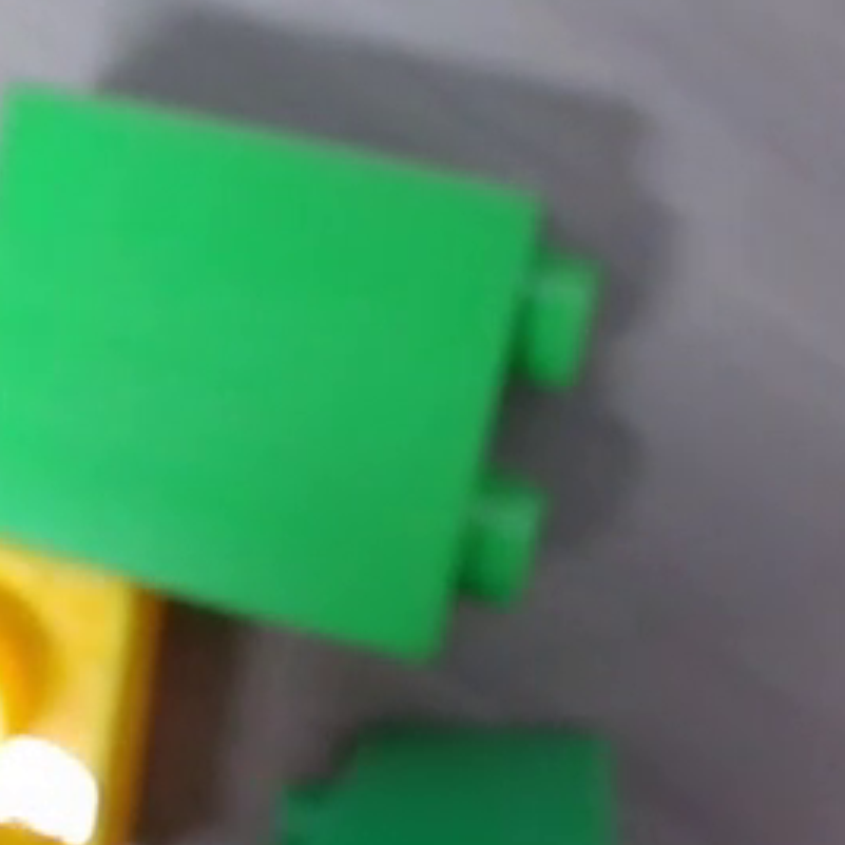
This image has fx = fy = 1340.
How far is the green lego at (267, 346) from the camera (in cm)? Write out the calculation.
True size ~ 3.2 cm
Edges: (206, 601), (316, 143)
Size in the image = sqrt((316 - 206)**2 + (601 - 143)**2) = 471 px
Depth = focal length * true size / size in the image = 1340 * 3.2 / 471 = 9.1 cm
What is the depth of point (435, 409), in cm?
8.6
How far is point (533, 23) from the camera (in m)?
0.10
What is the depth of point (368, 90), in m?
0.10
